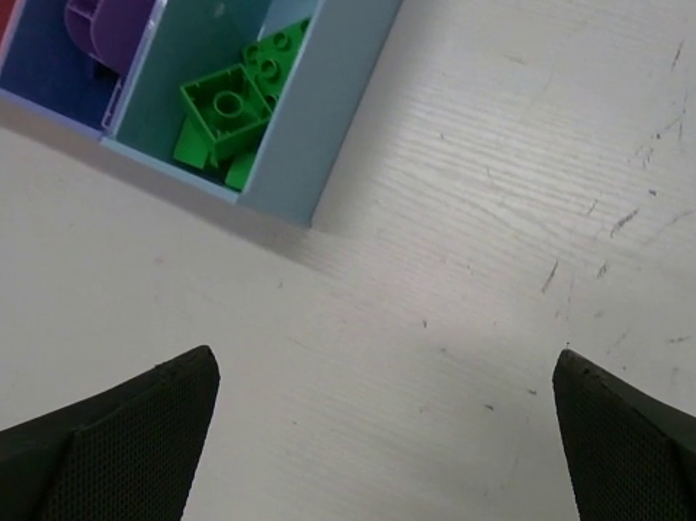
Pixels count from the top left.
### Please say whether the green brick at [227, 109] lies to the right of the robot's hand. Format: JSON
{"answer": false}

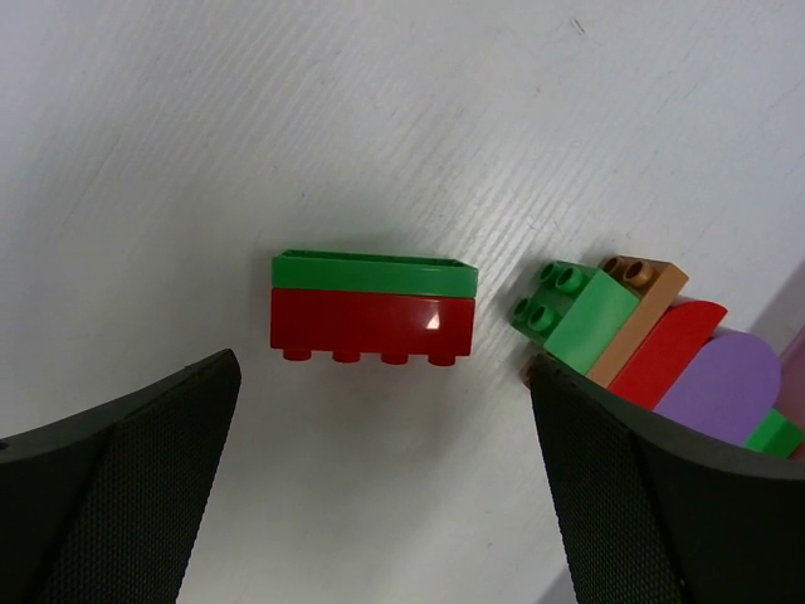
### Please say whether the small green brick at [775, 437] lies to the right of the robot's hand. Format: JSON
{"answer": true}

